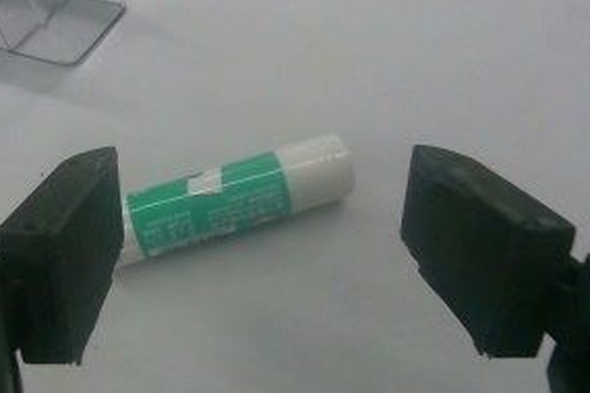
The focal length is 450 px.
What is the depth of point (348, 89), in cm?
21.9
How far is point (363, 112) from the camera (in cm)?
21.0
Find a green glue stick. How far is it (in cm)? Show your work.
Pixel: (245, 193)
Opposite edges: (221, 167), (240, 230)
Span in the image = sqrt((240 - 221)^2 + (230 - 167)^2) = 66 px
True span ≈ 2.4 cm
Distance from the camera = focal length * true span / span in the image = 450 * 2.4 / 66 = 16.4 cm
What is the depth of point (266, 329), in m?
0.158
